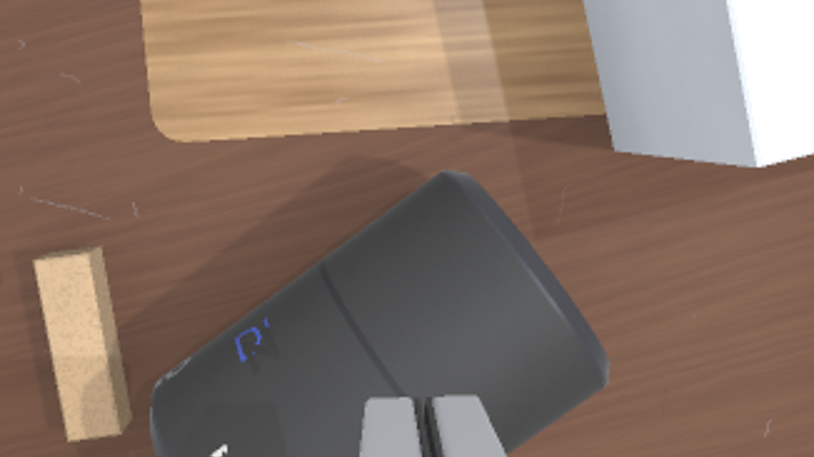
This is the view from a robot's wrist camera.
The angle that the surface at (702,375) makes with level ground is 0 degrees.
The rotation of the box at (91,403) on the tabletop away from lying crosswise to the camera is 83 degrees.
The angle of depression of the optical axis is 81 degrees.
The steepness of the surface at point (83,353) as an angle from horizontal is 0 degrees.
